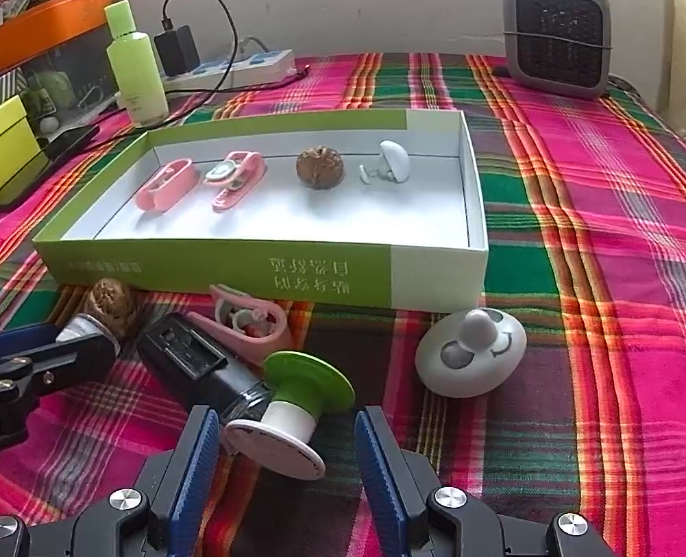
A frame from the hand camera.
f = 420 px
Input: I need to know which is nearer the camera, the point at (561, 386) or the point at (314, 466).
Output: the point at (314, 466)
Input: What's the camera depth reading for the green-capped spool at (300, 398)?
Output: 0.130 m
Input: Where along the depth axis is the point at (260, 88), counting from the camera?
Output: 0.444 m
Input: The green-capped spool at (300, 398) and the point at (314, 466): distance?
Output: 0.023 m
Input: Which lies at the greater depth: the point at (248, 133) or the point at (205, 488)?
Output: the point at (248, 133)
Input: What's the distance to the point at (346, 135) from the camera position?
Output: 0.280 m
